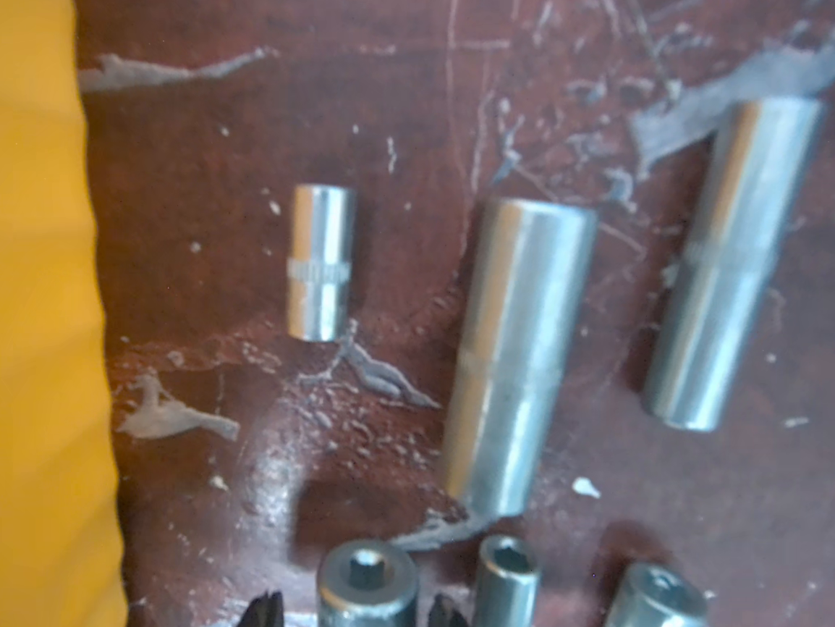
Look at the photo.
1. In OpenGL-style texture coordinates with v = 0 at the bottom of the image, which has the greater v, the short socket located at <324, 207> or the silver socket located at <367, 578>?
the short socket
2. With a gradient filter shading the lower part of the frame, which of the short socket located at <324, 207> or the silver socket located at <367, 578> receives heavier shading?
the silver socket
